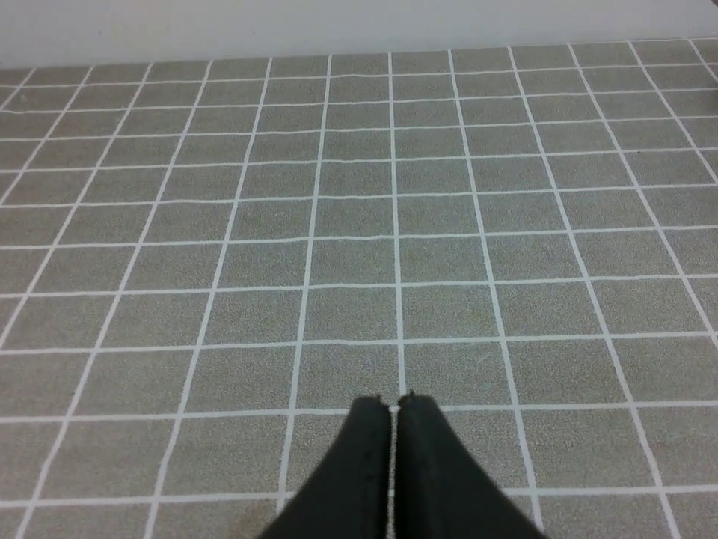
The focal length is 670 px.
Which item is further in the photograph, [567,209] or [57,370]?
[567,209]

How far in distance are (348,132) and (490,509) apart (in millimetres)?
397

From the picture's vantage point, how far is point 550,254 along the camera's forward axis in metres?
0.357

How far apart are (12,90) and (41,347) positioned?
0.914 feet

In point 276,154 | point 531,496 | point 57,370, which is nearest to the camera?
point 531,496

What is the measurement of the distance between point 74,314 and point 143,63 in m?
0.281

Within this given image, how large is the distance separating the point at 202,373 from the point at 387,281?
0.103m

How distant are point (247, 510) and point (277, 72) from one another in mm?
365

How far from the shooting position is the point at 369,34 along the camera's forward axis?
55.1 cm

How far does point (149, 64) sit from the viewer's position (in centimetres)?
54.0

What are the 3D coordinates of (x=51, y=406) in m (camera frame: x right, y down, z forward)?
(-0.131, 0.058, 0.293)

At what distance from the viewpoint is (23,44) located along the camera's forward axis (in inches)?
21.03

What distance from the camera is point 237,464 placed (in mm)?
269

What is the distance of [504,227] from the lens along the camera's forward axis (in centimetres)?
37.6

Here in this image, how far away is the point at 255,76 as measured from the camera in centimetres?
52.2

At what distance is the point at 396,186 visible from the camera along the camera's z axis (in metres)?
0.408

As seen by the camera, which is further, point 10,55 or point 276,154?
point 10,55

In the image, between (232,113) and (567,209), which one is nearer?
(567,209)

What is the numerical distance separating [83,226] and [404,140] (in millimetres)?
205

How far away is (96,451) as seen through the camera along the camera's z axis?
0.276 meters

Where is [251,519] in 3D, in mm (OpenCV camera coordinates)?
(-40, 93, 251)

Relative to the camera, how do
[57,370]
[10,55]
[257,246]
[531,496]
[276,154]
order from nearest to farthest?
[531,496] < [57,370] < [257,246] < [276,154] < [10,55]

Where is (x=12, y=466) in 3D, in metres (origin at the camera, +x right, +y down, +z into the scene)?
(-0.137, 0.078, 0.271)
